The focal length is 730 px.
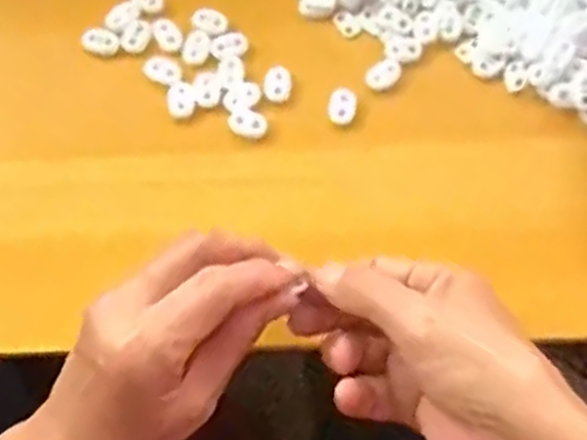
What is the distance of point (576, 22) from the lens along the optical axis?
43.4 centimetres

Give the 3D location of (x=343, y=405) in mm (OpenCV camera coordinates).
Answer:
(22, 80, 316)

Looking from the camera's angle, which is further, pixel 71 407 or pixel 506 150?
pixel 506 150

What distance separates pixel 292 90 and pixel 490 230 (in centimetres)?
14.3

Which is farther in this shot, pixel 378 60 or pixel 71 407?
pixel 378 60

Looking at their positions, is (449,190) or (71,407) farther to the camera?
(449,190)

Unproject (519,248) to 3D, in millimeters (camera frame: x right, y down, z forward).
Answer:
(129, 16, 411)

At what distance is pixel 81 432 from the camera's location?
31.6 centimetres

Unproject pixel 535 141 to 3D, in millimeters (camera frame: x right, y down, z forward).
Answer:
(141, -46, 422)

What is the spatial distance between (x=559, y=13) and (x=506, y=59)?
0.042m

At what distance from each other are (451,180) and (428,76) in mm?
67

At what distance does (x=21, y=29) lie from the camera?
448mm

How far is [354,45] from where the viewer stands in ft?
1.472

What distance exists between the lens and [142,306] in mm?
305

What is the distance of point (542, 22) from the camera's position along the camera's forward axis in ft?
1.426

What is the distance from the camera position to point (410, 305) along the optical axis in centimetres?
30.1

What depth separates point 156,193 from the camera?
427 mm

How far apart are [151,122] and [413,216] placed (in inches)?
6.41

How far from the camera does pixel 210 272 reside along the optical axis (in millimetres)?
307

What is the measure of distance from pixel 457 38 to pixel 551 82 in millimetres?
63

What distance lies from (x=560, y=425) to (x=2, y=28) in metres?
0.379
